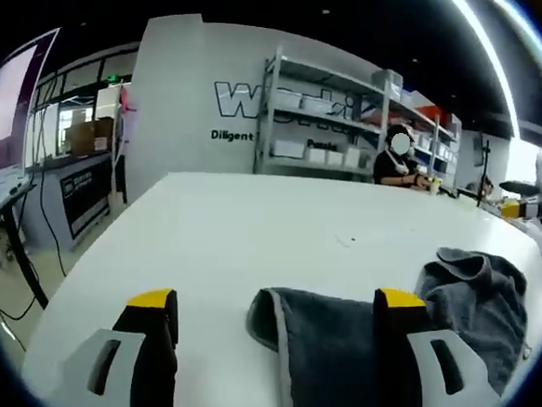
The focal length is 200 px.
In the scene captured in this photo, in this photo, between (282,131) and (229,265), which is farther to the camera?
(282,131)

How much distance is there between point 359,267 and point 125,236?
0.392m

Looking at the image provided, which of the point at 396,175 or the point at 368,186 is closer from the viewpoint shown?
the point at 368,186

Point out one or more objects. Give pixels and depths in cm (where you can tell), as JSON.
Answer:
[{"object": "white counter", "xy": [233, 234], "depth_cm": 33.8}, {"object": "dark grey towel", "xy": [331, 355]}]

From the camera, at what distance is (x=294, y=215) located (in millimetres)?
452

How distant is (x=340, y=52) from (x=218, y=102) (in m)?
1.976

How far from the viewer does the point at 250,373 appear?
113mm

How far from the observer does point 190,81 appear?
186.7 cm

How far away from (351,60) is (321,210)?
3.039m

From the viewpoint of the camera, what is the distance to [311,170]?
8.675 feet

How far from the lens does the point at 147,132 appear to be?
1.868 meters

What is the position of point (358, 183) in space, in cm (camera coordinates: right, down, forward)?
(47.6, -11.0, 99.9)

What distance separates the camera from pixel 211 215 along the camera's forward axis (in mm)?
404

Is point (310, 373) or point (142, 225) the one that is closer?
point (310, 373)

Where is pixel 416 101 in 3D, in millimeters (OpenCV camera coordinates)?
(2946, -2101, 2808)

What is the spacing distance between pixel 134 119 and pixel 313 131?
7.580ft

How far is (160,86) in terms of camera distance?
68.37 inches

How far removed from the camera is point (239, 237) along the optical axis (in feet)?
1.079
